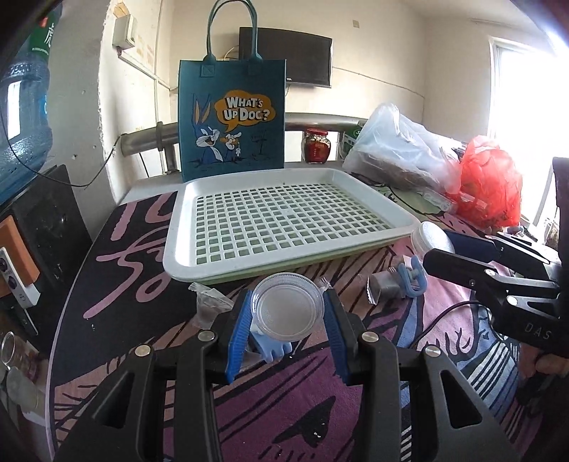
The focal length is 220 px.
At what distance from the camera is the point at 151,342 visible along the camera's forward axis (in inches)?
5.67

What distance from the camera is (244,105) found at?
43.6cm

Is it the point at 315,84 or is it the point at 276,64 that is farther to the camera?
the point at 315,84

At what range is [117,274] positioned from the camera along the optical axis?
20.0cm

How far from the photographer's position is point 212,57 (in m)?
0.341

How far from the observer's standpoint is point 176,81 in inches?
42.62

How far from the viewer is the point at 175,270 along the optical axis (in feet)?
0.559

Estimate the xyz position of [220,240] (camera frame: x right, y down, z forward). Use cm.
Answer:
(-7.7, 0.2, 25.0)

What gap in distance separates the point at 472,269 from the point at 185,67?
0.551m

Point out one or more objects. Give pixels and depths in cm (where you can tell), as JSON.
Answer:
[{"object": "red-lidded jar", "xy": [315, 145], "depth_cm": 57.7}, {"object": "clear round plastic container", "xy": [287, 306]}, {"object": "blue clip", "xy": [413, 281], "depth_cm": 18.8}, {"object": "white slotted tray", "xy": [185, 227], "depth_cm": 25.0}, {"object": "teal cartoon tote bag", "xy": [233, 117], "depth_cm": 44.2}, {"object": "red bag", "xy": [491, 181]}]

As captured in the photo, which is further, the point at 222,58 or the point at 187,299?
the point at 222,58

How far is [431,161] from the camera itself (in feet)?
1.372

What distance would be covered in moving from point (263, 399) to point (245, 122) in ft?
1.694

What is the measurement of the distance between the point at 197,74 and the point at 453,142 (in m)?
1.301

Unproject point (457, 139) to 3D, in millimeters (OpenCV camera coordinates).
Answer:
(1773, -1020, 1553)

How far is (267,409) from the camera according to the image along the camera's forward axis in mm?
112

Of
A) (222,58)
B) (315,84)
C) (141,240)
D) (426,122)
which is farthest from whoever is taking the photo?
(426,122)

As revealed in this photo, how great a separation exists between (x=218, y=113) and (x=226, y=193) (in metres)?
0.220
